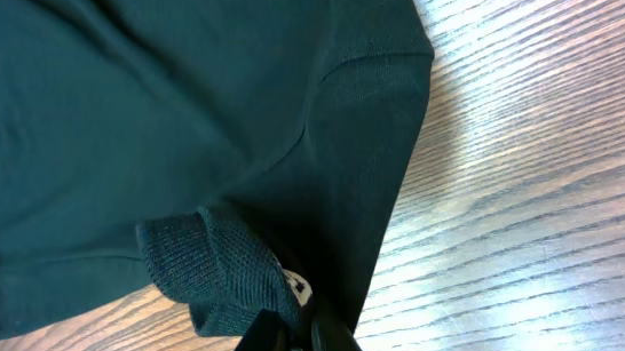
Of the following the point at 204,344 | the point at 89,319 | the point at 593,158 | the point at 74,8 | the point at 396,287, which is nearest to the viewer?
the point at 593,158

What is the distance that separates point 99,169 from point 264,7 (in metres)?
0.200

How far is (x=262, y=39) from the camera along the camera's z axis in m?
0.236

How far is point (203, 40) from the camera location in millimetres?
248

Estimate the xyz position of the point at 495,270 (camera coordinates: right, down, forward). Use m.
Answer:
(0.107, 0.056, 0.221)

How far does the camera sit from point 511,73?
0.660ft

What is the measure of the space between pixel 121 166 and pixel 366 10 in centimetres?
22.6

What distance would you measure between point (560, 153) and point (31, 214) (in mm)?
441

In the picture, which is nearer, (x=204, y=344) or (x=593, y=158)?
(x=593, y=158)

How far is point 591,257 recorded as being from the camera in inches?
8.00

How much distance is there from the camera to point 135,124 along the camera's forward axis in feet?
0.932

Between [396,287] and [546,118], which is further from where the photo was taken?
[396,287]

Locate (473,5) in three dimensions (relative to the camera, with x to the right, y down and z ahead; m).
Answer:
(0.086, -0.091, 0.202)

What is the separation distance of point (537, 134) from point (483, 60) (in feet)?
0.161

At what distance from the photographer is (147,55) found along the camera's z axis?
26.2 centimetres

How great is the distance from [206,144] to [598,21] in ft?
0.776

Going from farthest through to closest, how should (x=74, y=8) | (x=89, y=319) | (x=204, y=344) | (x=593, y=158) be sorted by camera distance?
(x=89, y=319)
(x=204, y=344)
(x=74, y=8)
(x=593, y=158)

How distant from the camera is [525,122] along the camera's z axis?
20.3 cm

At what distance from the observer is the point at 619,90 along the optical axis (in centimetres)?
18.7

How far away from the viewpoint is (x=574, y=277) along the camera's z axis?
0.208m

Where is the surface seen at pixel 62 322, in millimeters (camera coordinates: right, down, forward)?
(-268, 158, 382)

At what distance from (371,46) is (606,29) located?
0.367ft

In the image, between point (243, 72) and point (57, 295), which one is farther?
point (57, 295)
